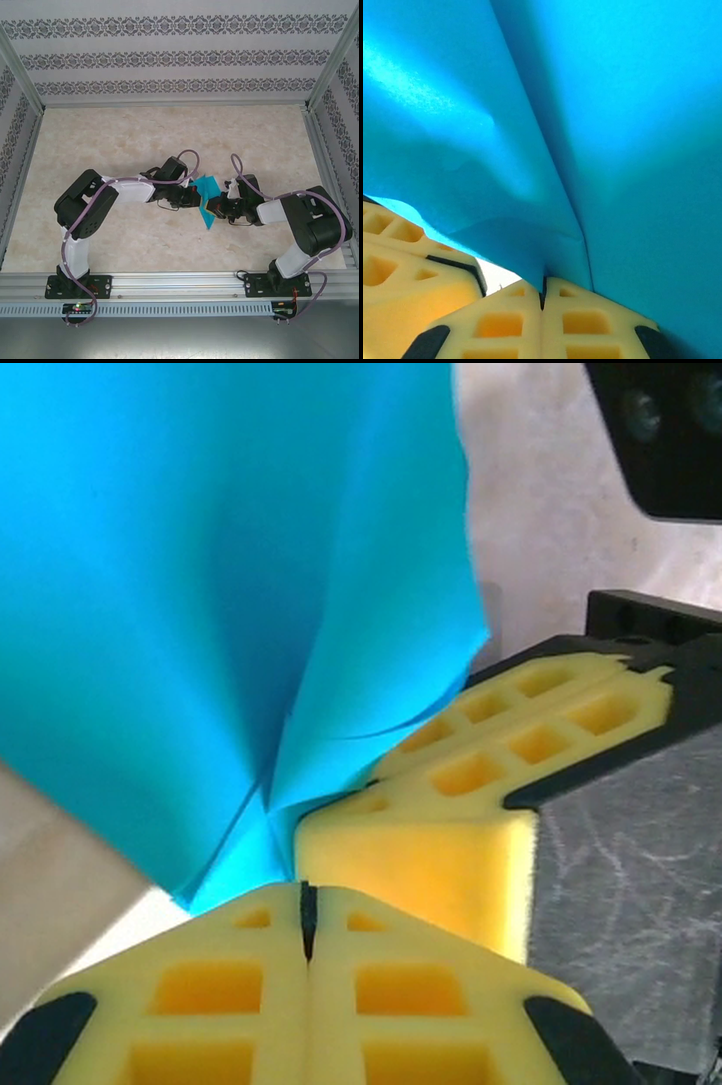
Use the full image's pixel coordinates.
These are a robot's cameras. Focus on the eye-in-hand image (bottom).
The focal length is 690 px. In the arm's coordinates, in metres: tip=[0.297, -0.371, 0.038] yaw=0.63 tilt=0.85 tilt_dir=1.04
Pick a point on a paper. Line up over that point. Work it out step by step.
Paper: at (107, 512)
Where the gripper would land: (215, 875)
Offset right in the image ≈ -0.017 m
Offset up in the image ≈ 0.055 m
Image right, in the arm's axes = (cos(yaw), sin(yaw)) = (cos(0.63), sin(0.63)) = (0.808, 0.589)
Image up, in the arm's axes = (-sin(yaw), cos(yaw)) = (-0.589, 0.808)
Move = offset right * image right + offset up * image up = -0.017 * (0.808, 0.589) + 0.055 * (-0.589, 0.808) = (-0.046, 0.034) m
New position = tip + move = (0.297, -0.371) + (-0.046, 0.034) = (0.251, -0.337) m
Distance to move = sqrt((-0.046)^2 + 0.034^2) = 0.057 m
Lined up before the move (within 0.02 m)? 0.057 >= 0.02, so no
